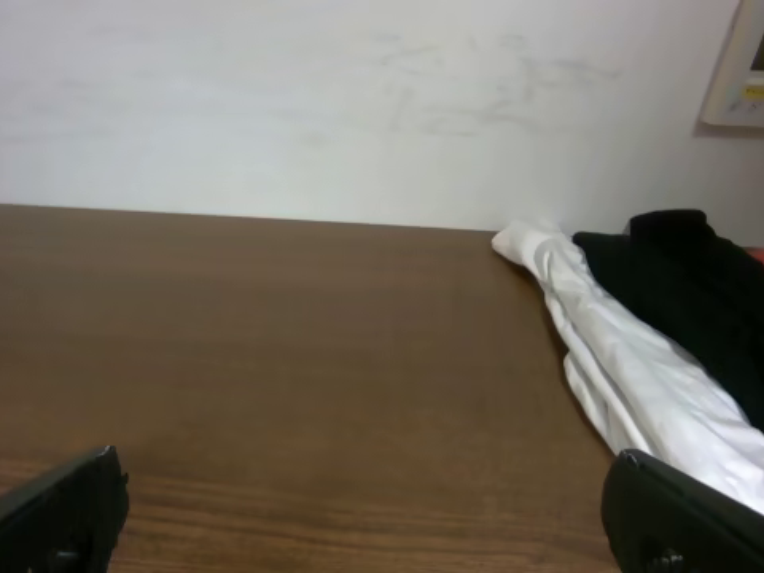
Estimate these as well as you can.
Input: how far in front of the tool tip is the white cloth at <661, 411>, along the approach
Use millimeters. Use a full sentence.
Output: Depth-wise, along the approach, the white cloth at <661, 411> lies in front of the fingers by 182 mm.
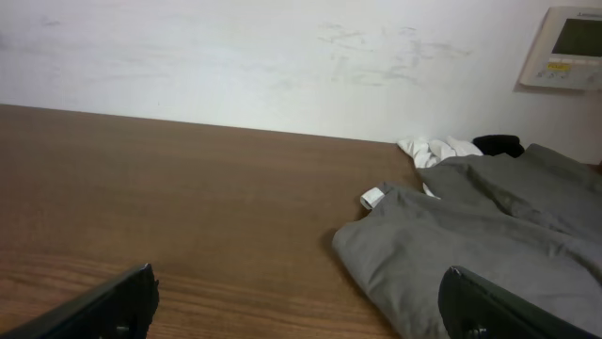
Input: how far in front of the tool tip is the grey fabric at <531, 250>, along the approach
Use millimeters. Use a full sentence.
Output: Depth-wise, along the approach, the grey fabric at <531, 250> lies in front of the fingers by 173 mm.
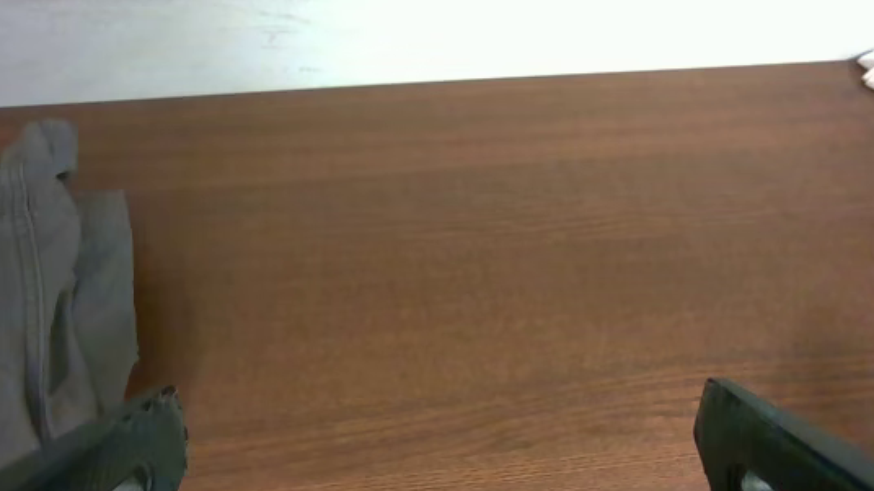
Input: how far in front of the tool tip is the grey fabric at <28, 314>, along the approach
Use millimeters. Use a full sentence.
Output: Depth-wise, along the approach, the grey fabric at <28, 314> lies in front of the fingers by 193 mm.
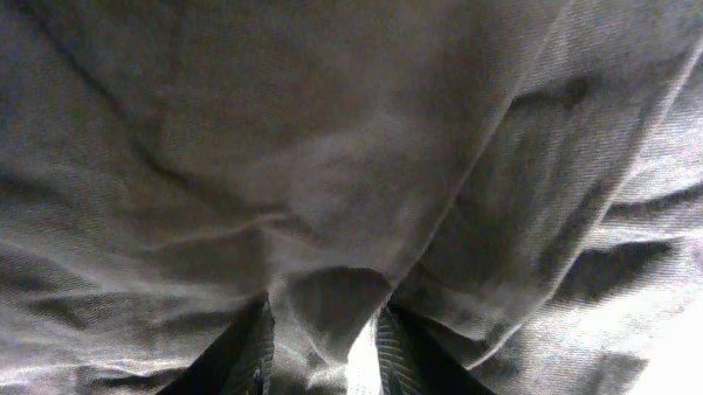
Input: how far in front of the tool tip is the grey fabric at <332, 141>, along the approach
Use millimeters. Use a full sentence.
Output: Depth-wise, along the approach, the grey fabric at <332, 141> lies in front of the fingers by 7 mm.
